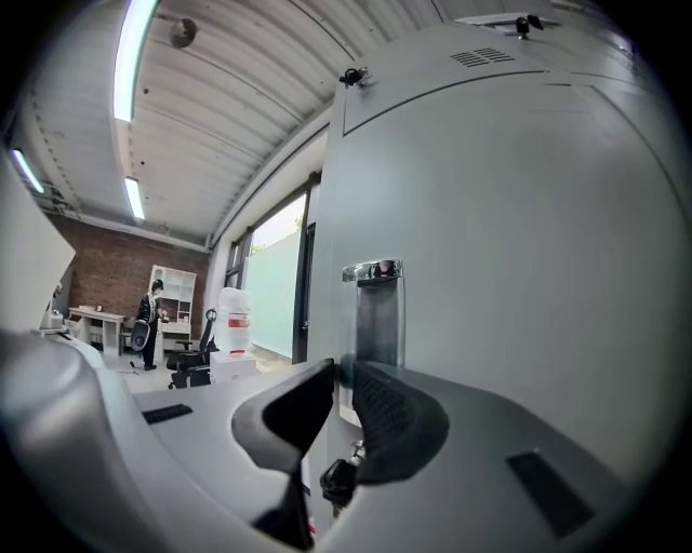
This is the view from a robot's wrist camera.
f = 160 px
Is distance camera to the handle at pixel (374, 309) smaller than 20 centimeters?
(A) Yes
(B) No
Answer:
A
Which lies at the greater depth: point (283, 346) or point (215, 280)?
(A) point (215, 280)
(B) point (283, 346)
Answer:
A
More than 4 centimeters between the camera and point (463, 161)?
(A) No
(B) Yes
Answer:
B
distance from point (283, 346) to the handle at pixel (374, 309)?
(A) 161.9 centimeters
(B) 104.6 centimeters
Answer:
A
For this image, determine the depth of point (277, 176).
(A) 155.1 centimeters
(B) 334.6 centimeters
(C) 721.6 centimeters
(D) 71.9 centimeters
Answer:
A
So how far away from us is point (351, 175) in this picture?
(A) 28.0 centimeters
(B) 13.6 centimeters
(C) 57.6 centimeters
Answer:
B
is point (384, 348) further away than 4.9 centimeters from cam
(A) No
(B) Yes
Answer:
B
